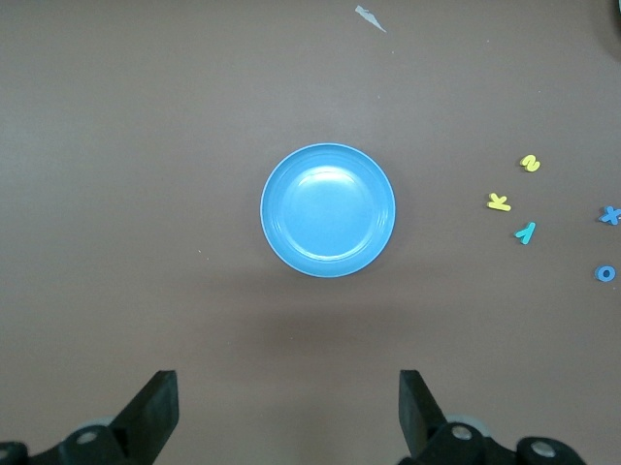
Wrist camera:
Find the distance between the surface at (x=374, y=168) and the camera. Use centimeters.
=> 54.3 centimeters.
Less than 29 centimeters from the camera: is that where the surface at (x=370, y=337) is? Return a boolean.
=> False
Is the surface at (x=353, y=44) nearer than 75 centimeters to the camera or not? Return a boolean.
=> True
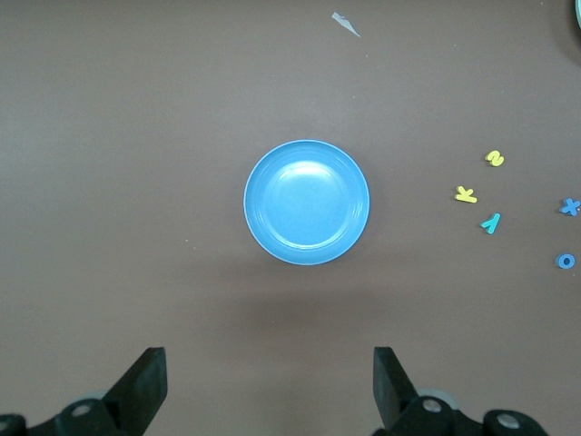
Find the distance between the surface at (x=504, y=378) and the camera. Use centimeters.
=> 60.0 centimeters.
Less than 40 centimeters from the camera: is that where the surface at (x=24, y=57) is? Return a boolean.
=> False
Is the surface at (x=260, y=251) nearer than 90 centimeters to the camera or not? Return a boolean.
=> True
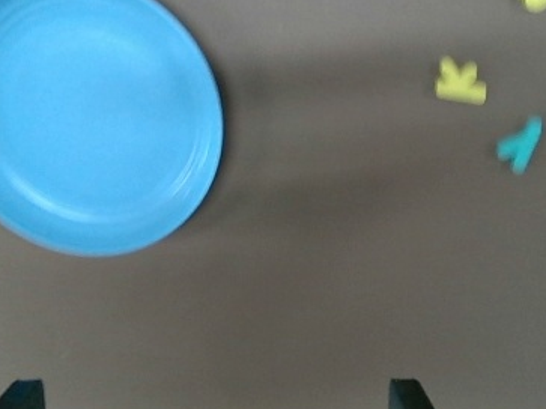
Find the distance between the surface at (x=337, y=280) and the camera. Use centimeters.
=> 45.2 centimeters.
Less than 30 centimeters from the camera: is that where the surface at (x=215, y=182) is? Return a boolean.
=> False
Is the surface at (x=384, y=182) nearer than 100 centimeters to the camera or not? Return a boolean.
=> True
